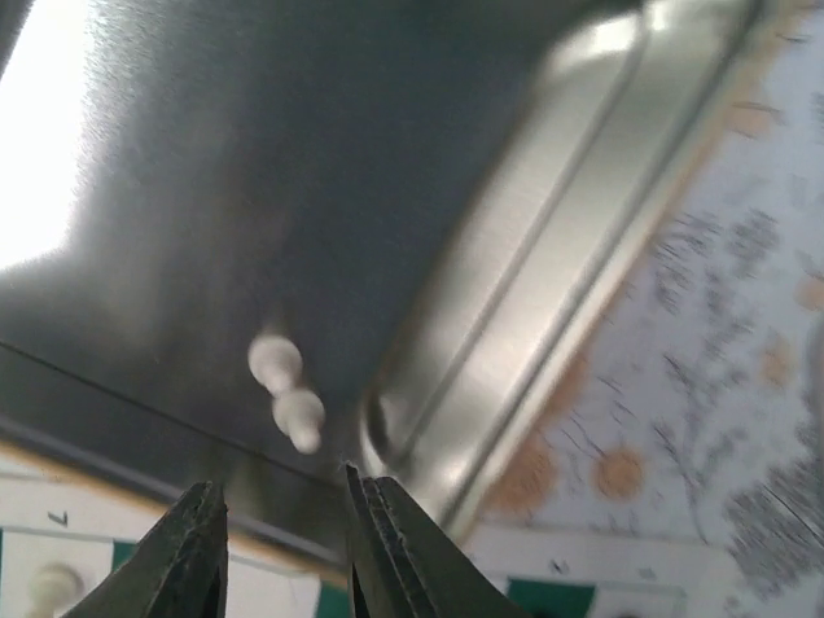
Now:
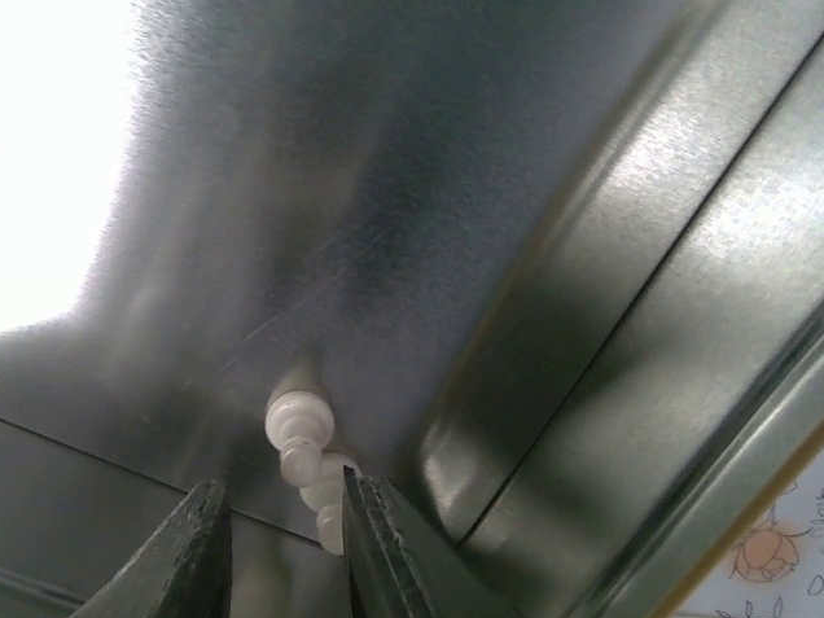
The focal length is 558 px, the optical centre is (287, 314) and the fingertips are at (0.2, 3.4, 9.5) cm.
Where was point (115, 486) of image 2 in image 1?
[125, 415]
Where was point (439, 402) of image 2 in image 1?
[382, 361]
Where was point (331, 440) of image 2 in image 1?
[301, 375]
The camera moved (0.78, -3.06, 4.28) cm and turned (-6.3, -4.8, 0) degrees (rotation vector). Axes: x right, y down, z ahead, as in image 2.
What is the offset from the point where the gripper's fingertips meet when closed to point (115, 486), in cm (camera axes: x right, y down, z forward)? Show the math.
Same point in image 1: (125, 415)
Lens distortion: small
Corrected for the turn = (125, 415) rotated by (6.3, 4.8, 0) degrees = (176, 351)
Parallax in y = 351 - 486 = -135 px
Pixels from centre = 351 - 314 = 37 px
Depth = (focal length * move down - pixels from centre * move ahead) / parallax = (558 * (-3.06) - 37 * 4.28) / (-135) = (-1707.48 - 158.36) / (-135) = -1865.84 / (-135) = 13.8 cm
Right of the camera = (x - centre x) * depth / focal length = (115 - 287) * 13.8 / 558 = -4.3 cm
Down from the camera = (y - centre y) * depth / focal length = (486 - 314) * 13.8 / 558 = 4.3 cm
From the fingertips = (right, down, depth) - fingertips = (-4.3, 4.3, 13.8) - (0.2, 3.4, 9.5) = (-4.5, 0.9, 4.3) cm
Is that point where the fingertips would close? no
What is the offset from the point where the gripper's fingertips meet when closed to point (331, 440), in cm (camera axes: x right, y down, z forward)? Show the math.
Same point in image 1: (301, 375)
Lens distortion: small
Corrected for the turn = (301, 375) rotated by (6.3, 4.8, 0) degrees = (348, 314)
Parallax in y = 314 - 440 = -126 px
Pixels from centre = 314 - 314 = 0 px
Depth = (focal length * move down - pixels from centre * move ahead) / parallax = (558 * (-3.06) - 0 * 4.28) / (-126) = (-1707.48 - 0) / (-126) = -1707.48 / (-126) = 13.6 cm
Right of the camera = (x - centre x) * depth / focal length = (331 - 287) * 13.6 / 558 = 1.1 cm
Down from the camera = (y - centre y) * depth / focal length = (440 - 314) * 13.6 / 558 = 3.1 cm
From the fingertips = (right, down, depth) - fingertips = (1.1, 3.1, 13.6) - (0.2, 3.4, 9.5) = (0.9, -0.3, 4.1) cm
Is that point where the fingertips would close? no
